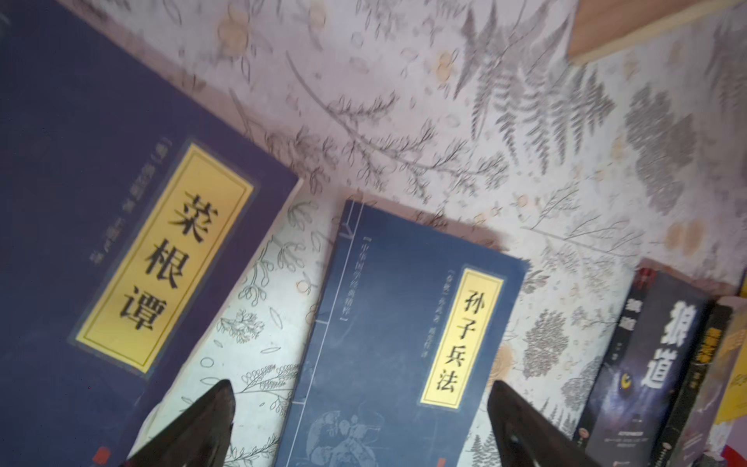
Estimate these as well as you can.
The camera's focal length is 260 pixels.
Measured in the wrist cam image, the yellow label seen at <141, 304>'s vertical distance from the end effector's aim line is 15 mm up.
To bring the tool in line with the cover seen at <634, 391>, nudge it right.
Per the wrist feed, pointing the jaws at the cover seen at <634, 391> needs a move down.
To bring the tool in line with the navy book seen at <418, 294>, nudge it right.
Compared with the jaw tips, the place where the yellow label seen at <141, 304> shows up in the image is higher.
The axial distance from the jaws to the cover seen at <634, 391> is 115 mm.
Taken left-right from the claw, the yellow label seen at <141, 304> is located 96 mm left.
